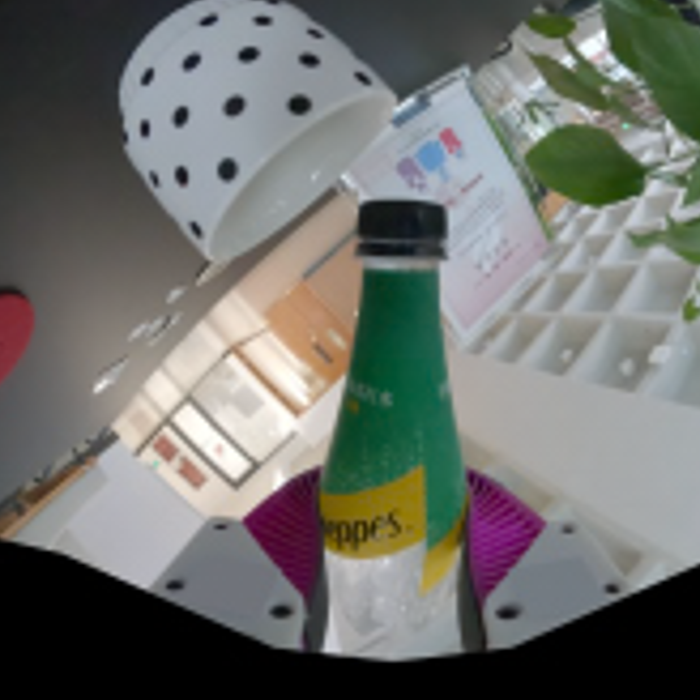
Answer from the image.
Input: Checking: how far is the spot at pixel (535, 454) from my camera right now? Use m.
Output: about 3.113 meters
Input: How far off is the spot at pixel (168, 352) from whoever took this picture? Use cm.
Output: about 60.1 centimeters
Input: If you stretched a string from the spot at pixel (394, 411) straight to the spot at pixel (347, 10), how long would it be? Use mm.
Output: about 204 millimeters
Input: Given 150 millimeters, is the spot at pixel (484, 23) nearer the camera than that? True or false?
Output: false
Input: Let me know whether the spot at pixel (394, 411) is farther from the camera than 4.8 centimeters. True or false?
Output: true
